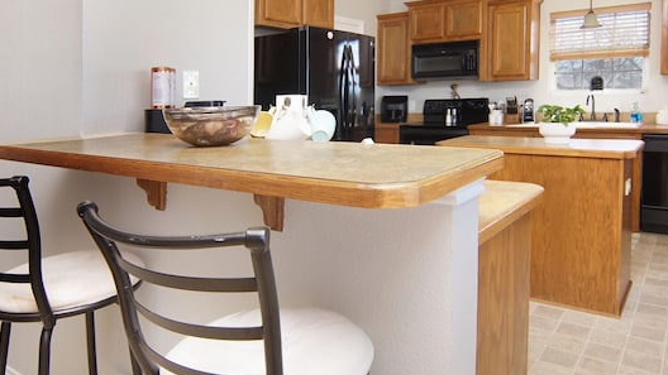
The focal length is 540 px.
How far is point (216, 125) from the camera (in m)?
1.460
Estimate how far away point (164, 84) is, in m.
2.000
